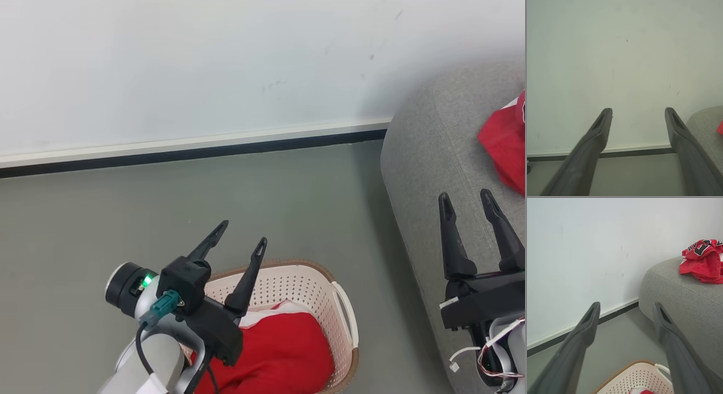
(1) Could you estimate how far the spot at (577,74) is from the camera? Use a full sentence.
Solution: The camera sees the spot at (577,74) at a depth of 0.614 meters.
(2) What's the depth of the spot at (651,87) in this frame? Use a full sentence.
Solution: Looking through the camera, the spot at (651,87) is about 0.566 meters away.
(3) Now determine: the spot at (636,23) or the spot at (578,114), which is farther from the camera? Use a full sentence.
Solution: In terms of distance to the camera, between the spot at (636,23) and the spot at (578,114) the larger belongs to the spot at (578,114).
